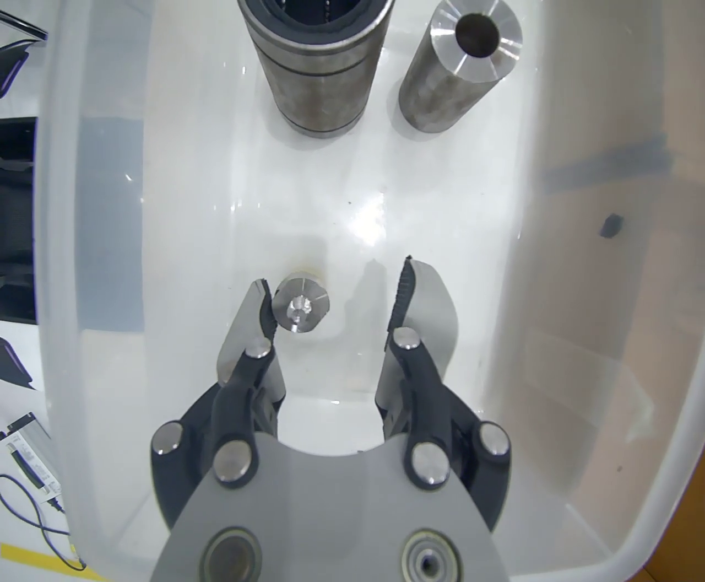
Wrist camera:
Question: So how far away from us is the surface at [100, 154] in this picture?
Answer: ~142 mm

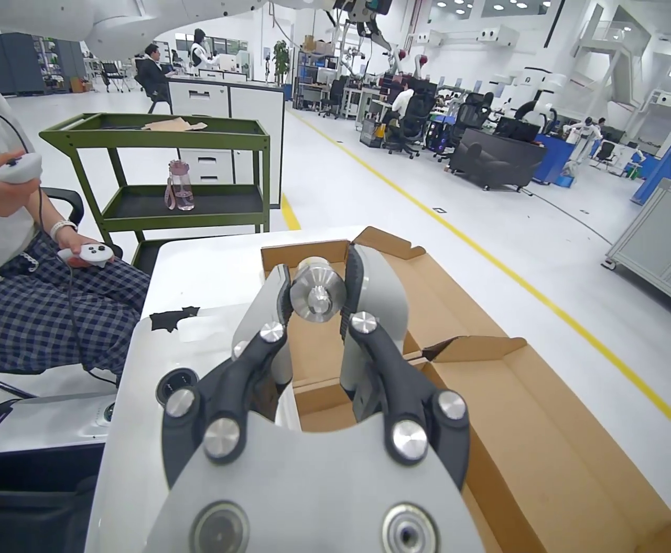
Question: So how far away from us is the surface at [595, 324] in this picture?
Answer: ~1473 mm

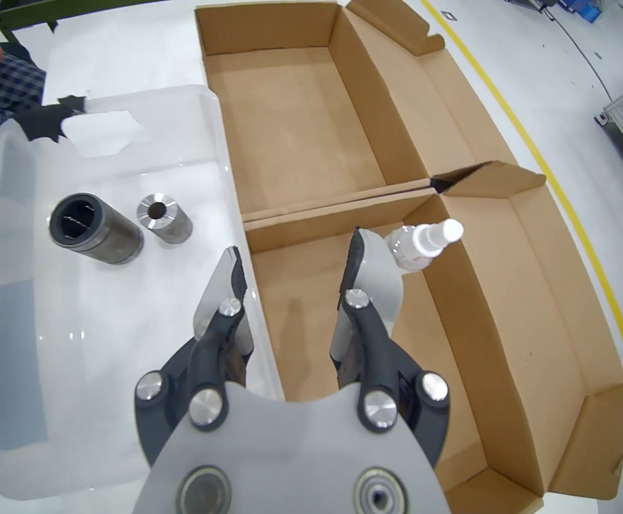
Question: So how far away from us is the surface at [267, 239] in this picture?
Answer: ~245 mm

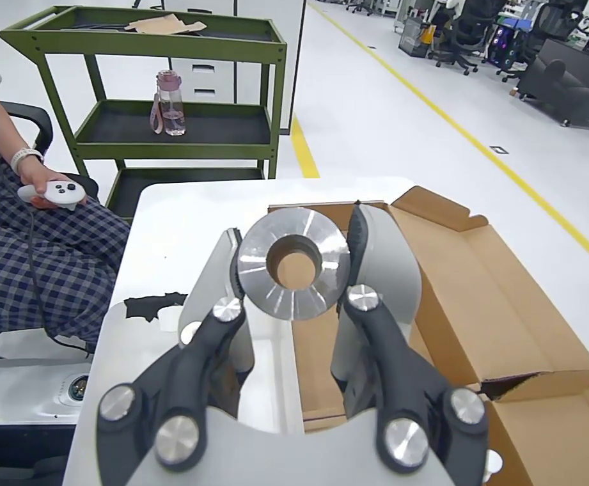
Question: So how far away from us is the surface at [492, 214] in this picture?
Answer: ~1636 mm

